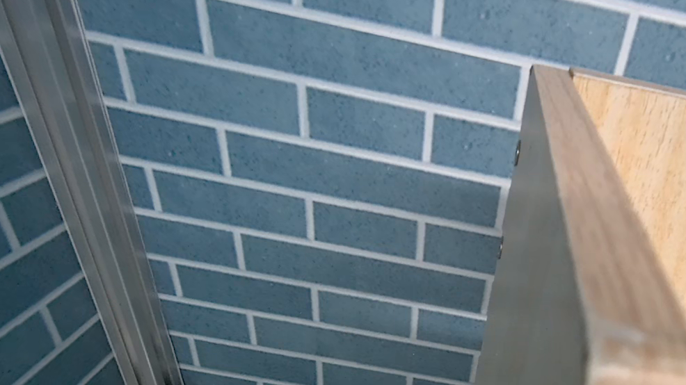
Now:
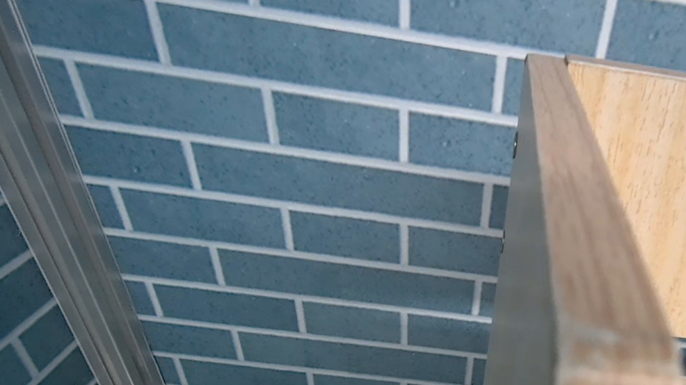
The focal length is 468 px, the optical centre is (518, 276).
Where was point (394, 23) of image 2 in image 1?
[426, 31]
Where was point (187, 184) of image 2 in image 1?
[218, 170]
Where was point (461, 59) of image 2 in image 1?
[488, 68]
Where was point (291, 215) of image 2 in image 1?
[315, 206]
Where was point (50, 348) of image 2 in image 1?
[74, 319]
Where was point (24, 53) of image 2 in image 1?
[78, 38]
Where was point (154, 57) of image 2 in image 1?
[198, 48]
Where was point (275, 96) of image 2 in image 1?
[309, 92]
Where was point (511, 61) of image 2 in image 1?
[528, 72]
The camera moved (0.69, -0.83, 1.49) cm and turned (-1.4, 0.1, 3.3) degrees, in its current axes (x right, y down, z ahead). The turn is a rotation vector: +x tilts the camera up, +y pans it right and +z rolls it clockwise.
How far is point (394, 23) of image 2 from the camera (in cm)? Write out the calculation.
Same point in image 1: (426, 31)
Lens distortion: small, but non-square pixels can throw off triangulation
Depth ≈ 29.1 cm
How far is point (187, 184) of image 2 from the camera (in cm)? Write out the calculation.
Same point in image 1: (218, 170)
Lens distortion: small
With the camera's turn undone = (218, 170) rotated by (1.4, -0.1, -3.3) degrees = (209, 175)
Parallax in x = 209 − 187 = 22 px
Pixels from centre = 209 − 518 = -309 px
Depth = (focal length × move right − pixels from centre × move ahead) / parallax = (468 × 0.69 − (-309) × 1.49) / 22 = (322.92 − (-460.41)) / 22 = 783.33 / 22 = 35.6 cm
